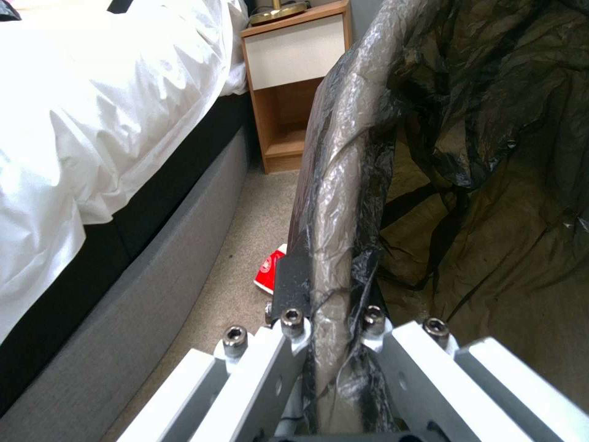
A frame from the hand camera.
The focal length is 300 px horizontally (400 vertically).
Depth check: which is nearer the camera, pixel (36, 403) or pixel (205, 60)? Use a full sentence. Of pixel (36, 403) and pixel (205, 60), the camera is closer to pixel (36, 403).
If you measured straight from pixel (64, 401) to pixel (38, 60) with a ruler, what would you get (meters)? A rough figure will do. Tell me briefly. distance from pixel (64, 401) to pixel (38, 60) is roughly 0.37 m
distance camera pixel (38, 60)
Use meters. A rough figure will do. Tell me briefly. Pixel (38, 60) lies at roughly 0.41 m from the camera.
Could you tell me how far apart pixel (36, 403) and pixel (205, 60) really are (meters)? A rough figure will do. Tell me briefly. Pixel (36, 403) and pixel (205, 60) are 0.60 m apart.
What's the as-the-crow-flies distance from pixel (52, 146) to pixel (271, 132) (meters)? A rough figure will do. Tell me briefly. distance from pixel (52, 146) to pixel (271, 132) is roughly 0.90 m
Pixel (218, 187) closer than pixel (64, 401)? no
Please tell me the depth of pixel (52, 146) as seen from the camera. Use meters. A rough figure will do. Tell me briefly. The range from the camera to pixel (52, 146) is 0.38 m.
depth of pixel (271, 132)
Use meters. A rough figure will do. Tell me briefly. Pixel (271, 132) sits 1.22 m from the camera.
